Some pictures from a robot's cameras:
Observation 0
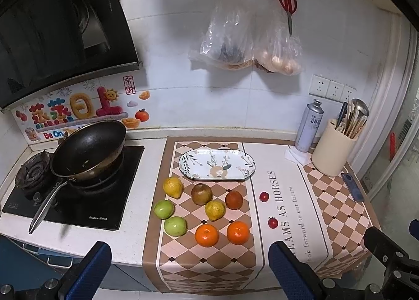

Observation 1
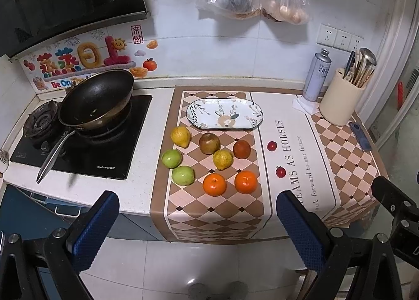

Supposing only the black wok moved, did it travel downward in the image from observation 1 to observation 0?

yes

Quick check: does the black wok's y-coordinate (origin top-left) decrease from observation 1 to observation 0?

no

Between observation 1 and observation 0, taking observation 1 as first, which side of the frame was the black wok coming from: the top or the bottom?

the top

